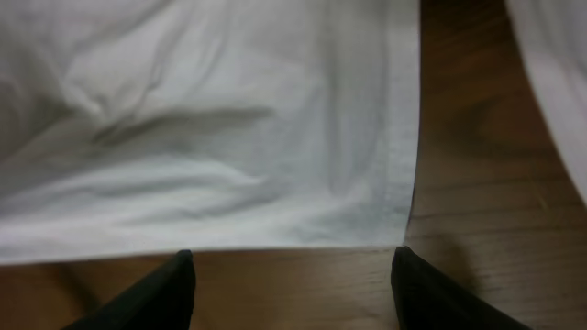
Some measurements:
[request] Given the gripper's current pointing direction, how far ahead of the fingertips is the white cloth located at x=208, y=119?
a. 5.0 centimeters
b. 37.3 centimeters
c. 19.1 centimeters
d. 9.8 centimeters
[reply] c
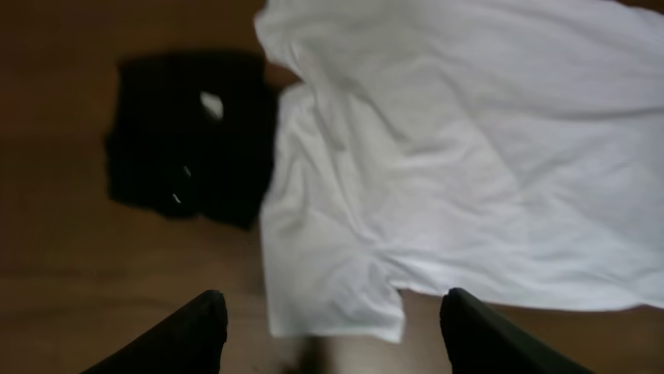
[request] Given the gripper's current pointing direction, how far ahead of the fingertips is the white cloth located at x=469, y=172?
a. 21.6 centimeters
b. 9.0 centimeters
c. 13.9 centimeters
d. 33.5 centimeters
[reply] d
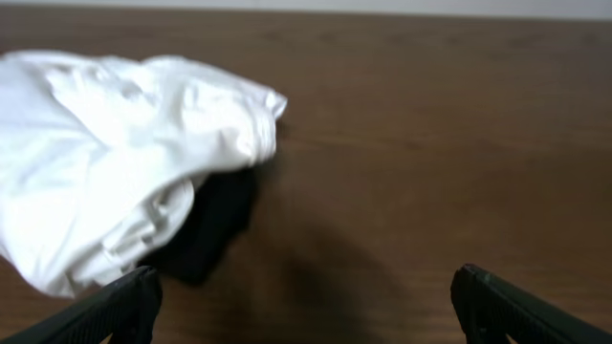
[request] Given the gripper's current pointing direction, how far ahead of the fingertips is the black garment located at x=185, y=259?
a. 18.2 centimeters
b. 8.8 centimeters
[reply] b
